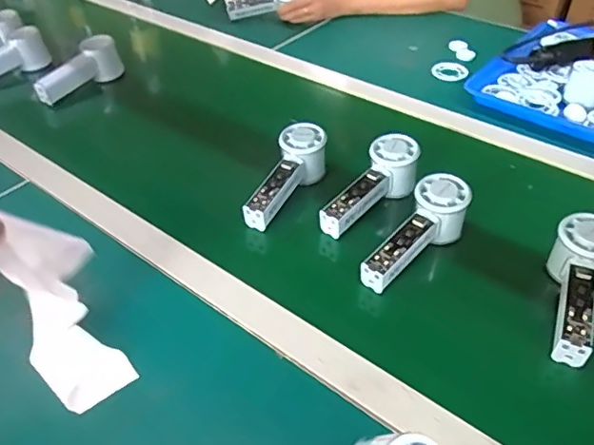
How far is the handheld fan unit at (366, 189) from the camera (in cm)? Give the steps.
Edges: (413, 138), (335, 239)
Actual size ≈ 15.1 cm
Apparent size = √((413 − 335)² + (239 − 138)²) = 128 px
Focal length ≈ 540 px
Depth = focal length × actual size ÷ apparent size = 540 × 15.1 ÷ 128 = 63.7 cm
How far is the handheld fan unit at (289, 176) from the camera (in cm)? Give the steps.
Edges: (317, 124), (261, 231)
Actual size ≈ 14.8 cm
Apparent size = √((317 − 261)² + (231 − 124)²) = 121 px
Depth = focal length × actual size ÷ apparent size = 540 × 14.8 ÷ 121 = 66.0 cm
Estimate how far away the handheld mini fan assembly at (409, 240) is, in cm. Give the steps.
Edges: (460, 178), (378, 294)
Actual size ≈ 14.9 cm
Apparent size = √((460 − 378)² + (294 − 178)²) = 142 px
Depth = focal length × actual size ÷ apparent size = 540 × 14.9 ÷ 142 = 56.7 cm
